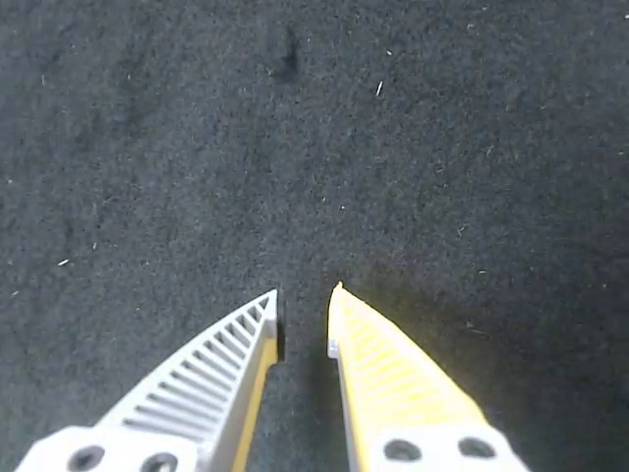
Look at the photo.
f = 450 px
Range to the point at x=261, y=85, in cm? 16.4 centimetres
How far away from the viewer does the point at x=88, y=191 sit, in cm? 16.2 centimetres
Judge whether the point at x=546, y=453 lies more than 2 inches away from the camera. yep
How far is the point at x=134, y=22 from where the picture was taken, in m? 0.175 metres
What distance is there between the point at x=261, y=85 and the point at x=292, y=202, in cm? 4.6 centimetres
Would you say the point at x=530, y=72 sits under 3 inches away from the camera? nope
